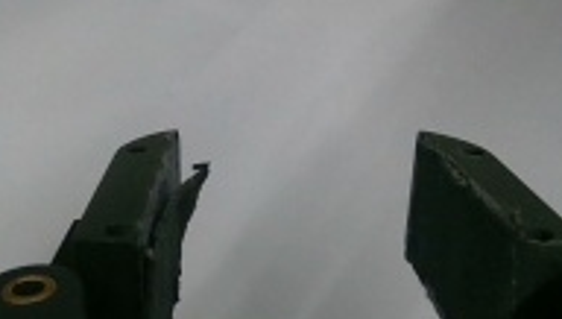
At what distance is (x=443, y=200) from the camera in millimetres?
94

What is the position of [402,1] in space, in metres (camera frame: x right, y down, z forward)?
(0.043, -0.057, 0.230)

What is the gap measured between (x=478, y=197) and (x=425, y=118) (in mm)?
124

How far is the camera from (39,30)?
20.5cm

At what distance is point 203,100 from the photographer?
19.9 centimetres

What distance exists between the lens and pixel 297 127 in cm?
19.8

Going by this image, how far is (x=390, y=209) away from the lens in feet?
0.617

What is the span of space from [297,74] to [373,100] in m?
0.026

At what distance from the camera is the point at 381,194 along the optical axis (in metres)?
0.190

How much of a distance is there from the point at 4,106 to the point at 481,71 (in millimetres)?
155

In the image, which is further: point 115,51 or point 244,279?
point 115,51

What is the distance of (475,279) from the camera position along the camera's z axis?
8.4cm

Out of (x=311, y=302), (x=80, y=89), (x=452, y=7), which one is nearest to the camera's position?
(x=311, y=302)

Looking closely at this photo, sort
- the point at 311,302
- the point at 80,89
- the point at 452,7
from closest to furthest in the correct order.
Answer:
1. the point at 311,302
2. the point at 80,89
3. the point at 452,7

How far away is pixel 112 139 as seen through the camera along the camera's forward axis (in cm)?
18.8

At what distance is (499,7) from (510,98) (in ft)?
0.133

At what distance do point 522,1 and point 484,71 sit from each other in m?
0.040

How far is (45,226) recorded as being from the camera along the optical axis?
0.565 feet

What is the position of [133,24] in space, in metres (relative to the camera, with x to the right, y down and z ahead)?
(-0.050, -0.045, 0.211)

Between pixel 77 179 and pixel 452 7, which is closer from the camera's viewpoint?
pixel 77 179

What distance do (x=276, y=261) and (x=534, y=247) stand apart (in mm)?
108

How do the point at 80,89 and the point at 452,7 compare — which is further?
the point at 452,7

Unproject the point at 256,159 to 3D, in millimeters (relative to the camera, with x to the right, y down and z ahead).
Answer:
(-8, 0, 191)
